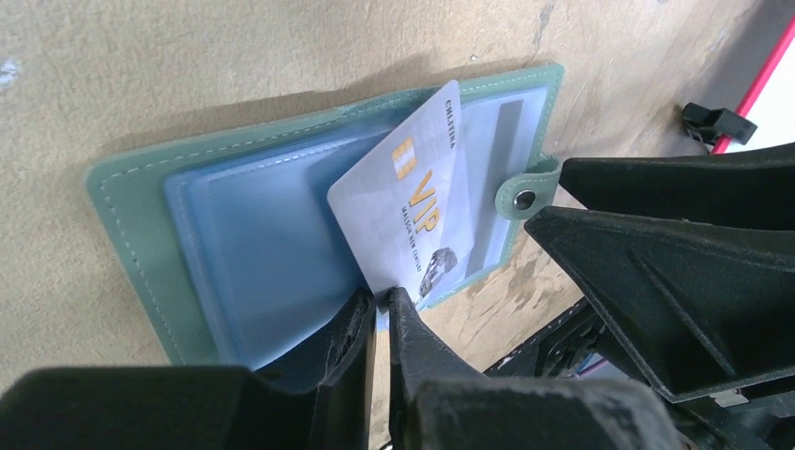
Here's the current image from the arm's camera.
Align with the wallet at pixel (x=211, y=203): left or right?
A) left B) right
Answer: A)
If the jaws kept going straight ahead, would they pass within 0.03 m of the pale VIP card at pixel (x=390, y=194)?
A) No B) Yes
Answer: A)
